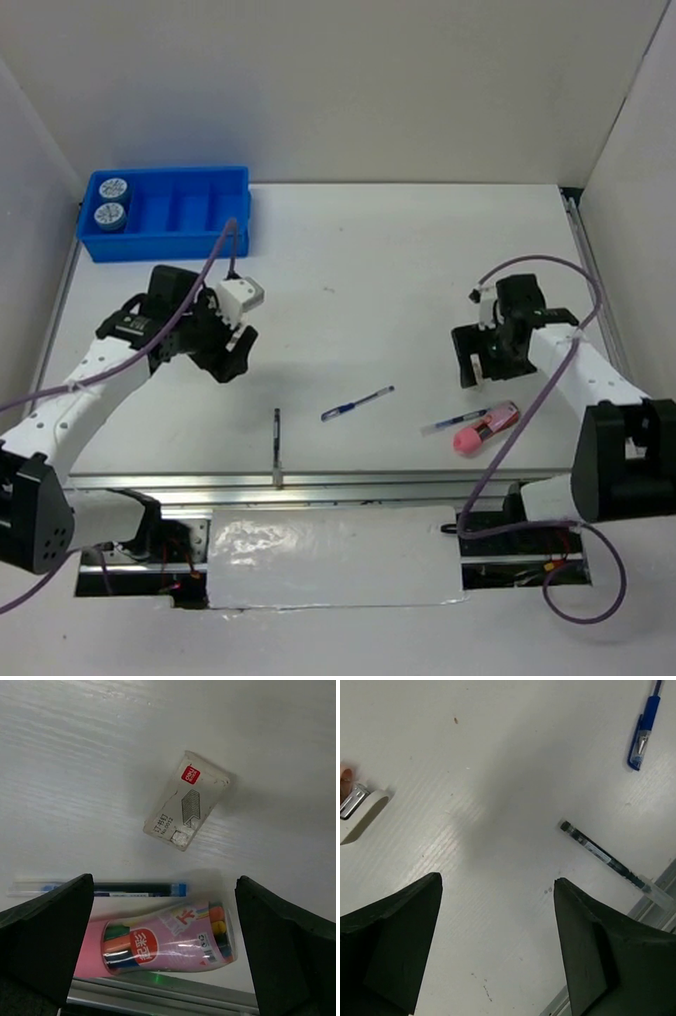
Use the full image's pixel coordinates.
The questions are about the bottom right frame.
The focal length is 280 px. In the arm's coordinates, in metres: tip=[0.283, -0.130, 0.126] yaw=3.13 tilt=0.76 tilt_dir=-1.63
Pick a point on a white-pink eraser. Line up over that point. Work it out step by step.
White-pink eraser: pixel (348, 813)
Going straight down, the gripper lands at: (496, 852)
Gap right in the picture ≈ -0.125 m
Gap up in the picture ≈ 0.037 m
Picture right, in the arm's axes = (cos(yaw), sin(yaw)) = (cos(3.13), sin(3.13)) = (-1.000, 0.012)
Picture up, in the arm's axes = (-sin(yaw), cos(yaw)) = (-0.012, -1.000)
Move = gap right × picture right + gap up × picture up = -0.125 × (-1.000, 0.012) + 0.037 × (-0.012, -1.000) = (0.125, -0.038) m
New position = tip + move = (0.283, -0.130) + (0.125, -0.038) = (0.408, -0.168) m
Length of the move = √(0.125² + (-0.038)²) = 0.131 m
Lined up to begin with (within 0.02 m)? 0.131 ≥ 0.02, so no
